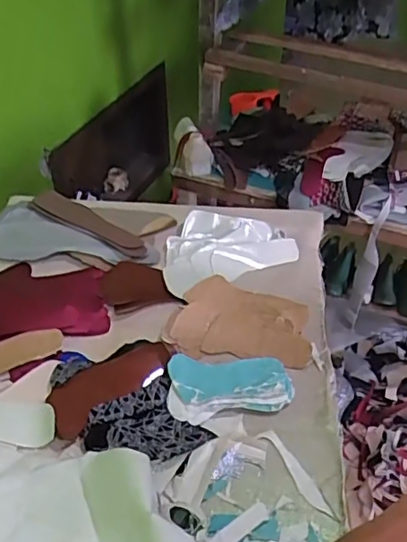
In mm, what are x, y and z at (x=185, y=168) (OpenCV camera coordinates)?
(-41, -244, 1406)

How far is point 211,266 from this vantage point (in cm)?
100.7

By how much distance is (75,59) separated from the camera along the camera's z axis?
5.169 feet

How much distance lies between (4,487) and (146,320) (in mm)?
320

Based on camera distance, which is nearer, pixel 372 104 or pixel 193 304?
pixel 193 304

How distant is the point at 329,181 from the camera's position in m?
1.312

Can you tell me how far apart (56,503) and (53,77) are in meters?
1.216

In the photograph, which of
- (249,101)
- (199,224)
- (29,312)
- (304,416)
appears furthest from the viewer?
(249,101)

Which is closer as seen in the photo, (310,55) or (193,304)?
(193,304)

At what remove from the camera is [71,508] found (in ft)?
2.226

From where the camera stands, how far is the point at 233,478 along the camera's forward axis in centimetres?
72.6

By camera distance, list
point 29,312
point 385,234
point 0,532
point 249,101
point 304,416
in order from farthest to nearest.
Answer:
point 249,101 > point 385,234 > point 29,312 > point 304,416 > point 0,532

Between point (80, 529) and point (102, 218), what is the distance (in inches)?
22.83

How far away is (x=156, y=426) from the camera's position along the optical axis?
2.521ft

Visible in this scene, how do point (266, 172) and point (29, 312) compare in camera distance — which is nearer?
point (29, 312)

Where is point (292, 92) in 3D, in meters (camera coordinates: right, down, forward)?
(0.225, -0.445, 1.464)

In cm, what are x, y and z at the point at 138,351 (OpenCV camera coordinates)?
(-9.5, 11.9, 82.8)

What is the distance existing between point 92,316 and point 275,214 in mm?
397

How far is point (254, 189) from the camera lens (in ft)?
4.660

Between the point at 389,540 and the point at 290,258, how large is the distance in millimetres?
789

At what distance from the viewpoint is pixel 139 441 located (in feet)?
2.470

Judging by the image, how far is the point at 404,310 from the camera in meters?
1.629

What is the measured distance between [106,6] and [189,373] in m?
1.204
